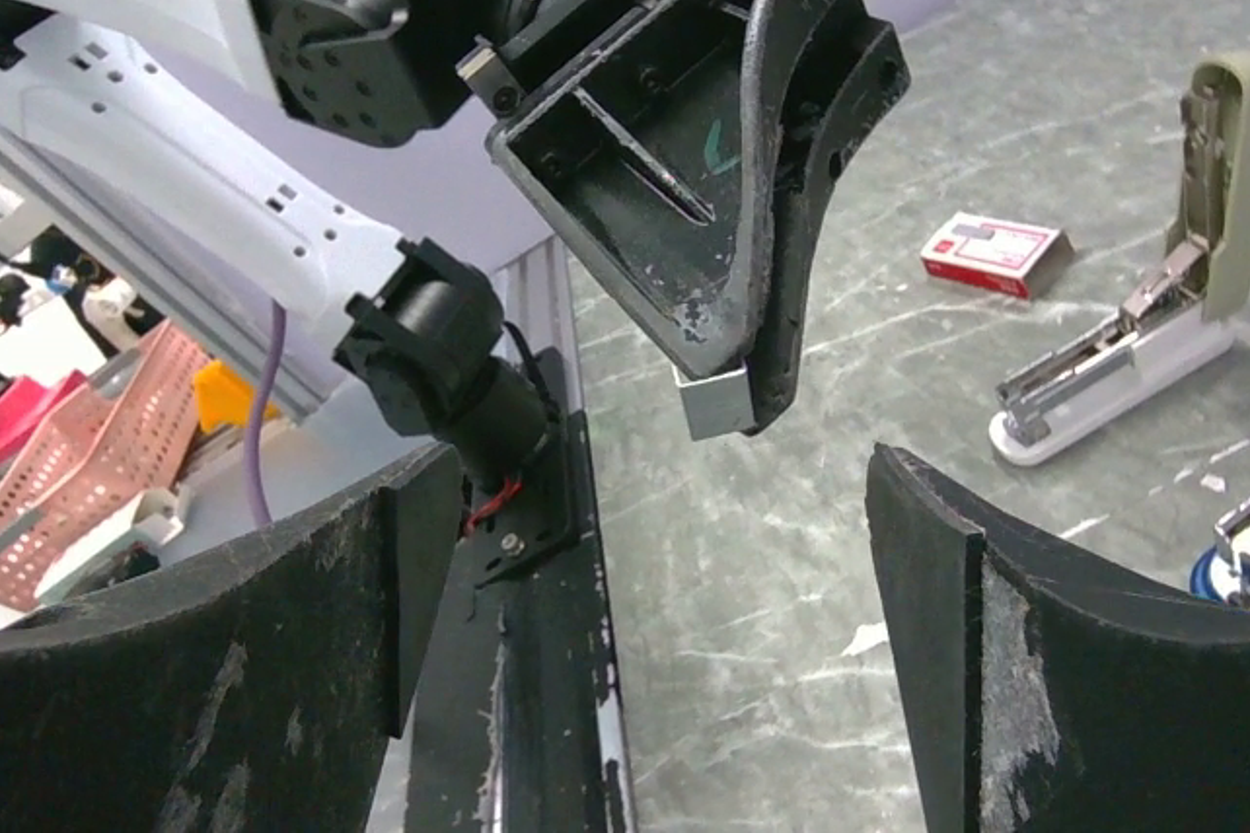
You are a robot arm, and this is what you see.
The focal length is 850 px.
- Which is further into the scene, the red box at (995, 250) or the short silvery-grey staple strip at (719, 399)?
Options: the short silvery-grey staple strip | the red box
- the red box
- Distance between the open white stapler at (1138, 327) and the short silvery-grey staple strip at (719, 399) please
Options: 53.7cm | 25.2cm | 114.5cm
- 25.2cm
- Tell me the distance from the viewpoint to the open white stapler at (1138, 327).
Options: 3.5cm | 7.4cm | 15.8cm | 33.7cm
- 33.7cm
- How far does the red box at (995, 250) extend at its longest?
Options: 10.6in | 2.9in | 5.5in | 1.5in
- 2.9in
